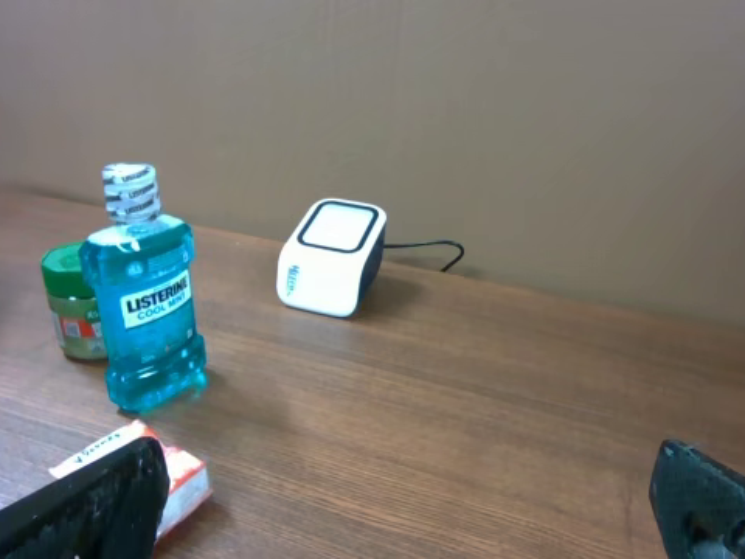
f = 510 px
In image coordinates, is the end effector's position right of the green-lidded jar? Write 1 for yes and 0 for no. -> 1
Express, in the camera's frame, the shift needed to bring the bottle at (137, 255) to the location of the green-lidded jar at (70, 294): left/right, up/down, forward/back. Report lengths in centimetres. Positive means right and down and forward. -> [-8.5, +2.7, +6.0]
